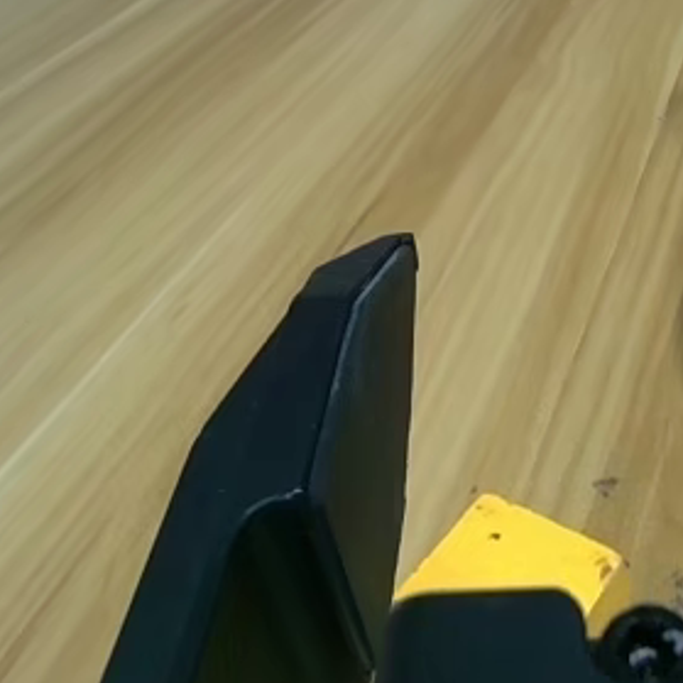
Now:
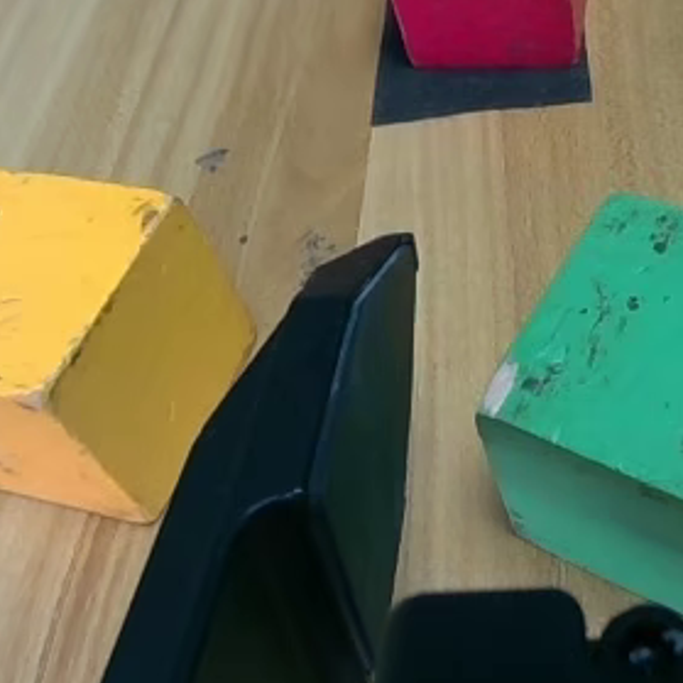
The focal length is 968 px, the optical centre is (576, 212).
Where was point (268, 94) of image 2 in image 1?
[650, 436]
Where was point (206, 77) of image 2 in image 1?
[603, 408]
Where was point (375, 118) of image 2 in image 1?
out of view
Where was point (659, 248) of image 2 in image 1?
out of view
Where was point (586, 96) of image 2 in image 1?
out of view
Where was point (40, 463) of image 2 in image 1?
out of view
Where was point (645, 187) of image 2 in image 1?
out of view
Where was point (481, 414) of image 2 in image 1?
out of view
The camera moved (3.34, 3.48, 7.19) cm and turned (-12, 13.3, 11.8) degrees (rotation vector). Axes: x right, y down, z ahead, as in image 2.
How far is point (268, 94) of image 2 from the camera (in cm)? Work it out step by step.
In image 1: (650, 436)
Lens distortion: small
Without the rotation = (650, 436) rotated by (12, -13.3, -11.8) degrees = (449, 234)
Disparity in x = 449 - 268 = 181 px
Pixels from centre = 449 - 576 = -127 px
Depth = (focal length · move right - pixels from centre · move ahead) / disparity = (968 · 3.34 - (-127) · 7.19) / 181 = (3233.12 - (-913.13)) / 181 = 4146.25 / 181 = 22.9 cm
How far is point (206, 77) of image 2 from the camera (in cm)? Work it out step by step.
In image 1: (603, 408)
Lens distortion: small
Without the rotation = (603, 408) rotated by (12, -13.3, -11.8) degrees = (397, 218)
Disparity in x = 397 - 206 = 191 px
Pixels from centre = 397 - 576 = -179 px
Depth = (focal length · move right - pixels from centre · move ahead) / disparity = (968 · 3.34 - (-179) · 7.19) / 191 = (3233.12 - (-1287.01)) / 191 = 4520.13 / 191 = 23.7 cm
